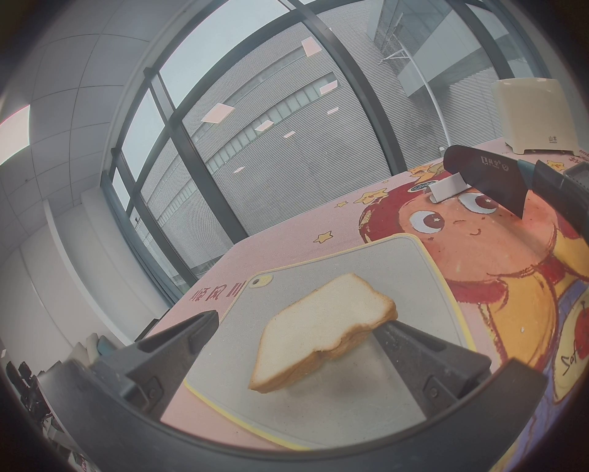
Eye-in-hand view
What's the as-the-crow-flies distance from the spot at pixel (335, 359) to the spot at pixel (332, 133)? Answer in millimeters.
about 1219 mm
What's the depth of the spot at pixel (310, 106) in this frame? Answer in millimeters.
about 926 mm
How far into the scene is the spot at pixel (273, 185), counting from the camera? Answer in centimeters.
about 128.9 cm
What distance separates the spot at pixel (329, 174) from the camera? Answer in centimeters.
about 112.1 cm
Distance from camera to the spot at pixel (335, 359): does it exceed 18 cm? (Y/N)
N
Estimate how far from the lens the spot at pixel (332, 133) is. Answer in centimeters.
about 98.0 cm
